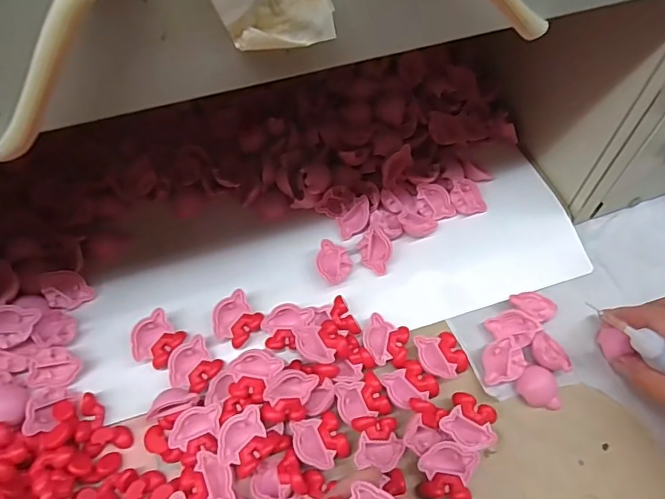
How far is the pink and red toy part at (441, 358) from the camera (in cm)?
34.9
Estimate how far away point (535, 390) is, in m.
0.333
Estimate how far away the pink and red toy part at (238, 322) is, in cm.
35.2
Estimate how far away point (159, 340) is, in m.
0.339
